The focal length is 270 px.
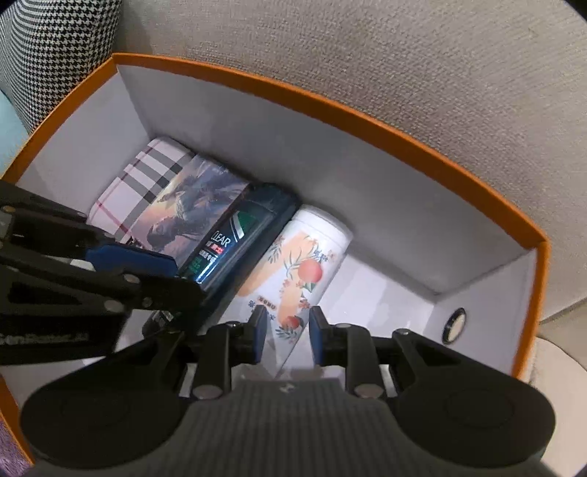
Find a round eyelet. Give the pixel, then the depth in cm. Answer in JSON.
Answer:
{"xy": [455, 325], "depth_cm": 13.1}

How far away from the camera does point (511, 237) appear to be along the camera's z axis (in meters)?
0.081

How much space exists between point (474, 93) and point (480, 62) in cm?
1.7

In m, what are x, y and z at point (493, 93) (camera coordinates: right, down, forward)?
(0.097, -0.074, 0.086)

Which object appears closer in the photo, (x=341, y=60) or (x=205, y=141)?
(x=341, y=60)

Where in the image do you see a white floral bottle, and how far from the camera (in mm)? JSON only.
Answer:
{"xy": [304, 264], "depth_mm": 160}

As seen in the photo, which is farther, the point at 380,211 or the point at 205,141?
the point at 205,141

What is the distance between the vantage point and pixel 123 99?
0.555 feet

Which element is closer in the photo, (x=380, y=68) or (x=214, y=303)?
(x=380, y=68)

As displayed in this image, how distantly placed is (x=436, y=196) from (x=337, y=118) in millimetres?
49

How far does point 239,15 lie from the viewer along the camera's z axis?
0.410 feet

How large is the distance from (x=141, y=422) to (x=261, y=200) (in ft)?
0.468

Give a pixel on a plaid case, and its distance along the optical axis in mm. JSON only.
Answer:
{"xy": [147, 179], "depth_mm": 197}

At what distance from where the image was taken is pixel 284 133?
0.407 ft

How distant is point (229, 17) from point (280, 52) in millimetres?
48

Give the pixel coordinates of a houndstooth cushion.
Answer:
(54, 47)

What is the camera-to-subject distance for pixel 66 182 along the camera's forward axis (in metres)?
0.162

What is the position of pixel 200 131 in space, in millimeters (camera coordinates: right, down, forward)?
(-61, -81, 171)

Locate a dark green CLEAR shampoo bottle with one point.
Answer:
[238,228]

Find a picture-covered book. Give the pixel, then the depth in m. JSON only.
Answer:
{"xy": [191, 205], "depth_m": 0.182}

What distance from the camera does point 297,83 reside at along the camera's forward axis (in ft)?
0.482

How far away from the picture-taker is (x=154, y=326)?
0.151 meters

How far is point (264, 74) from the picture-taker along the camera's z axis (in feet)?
0.502
